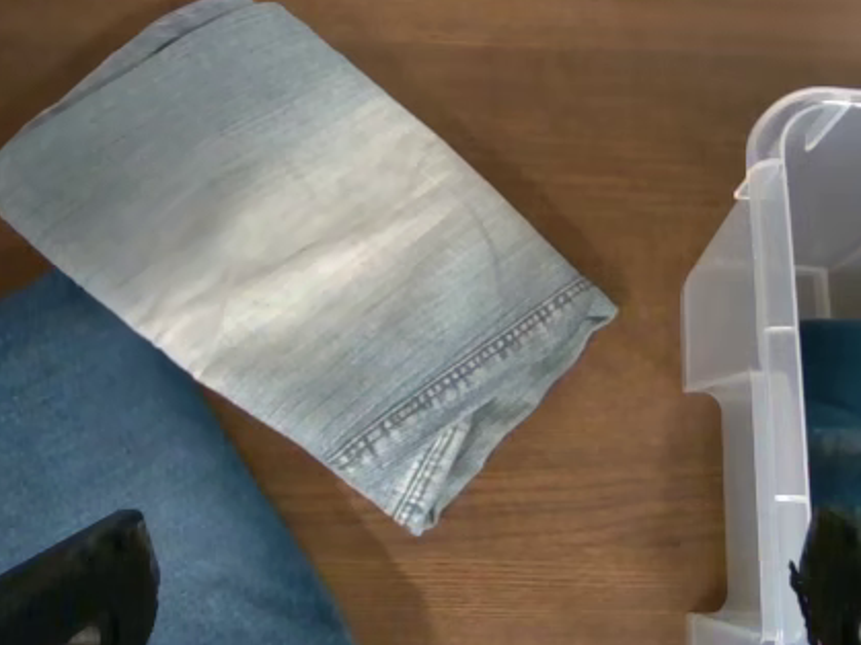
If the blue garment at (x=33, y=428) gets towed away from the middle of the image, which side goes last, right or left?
right

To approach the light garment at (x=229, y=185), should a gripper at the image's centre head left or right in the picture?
left

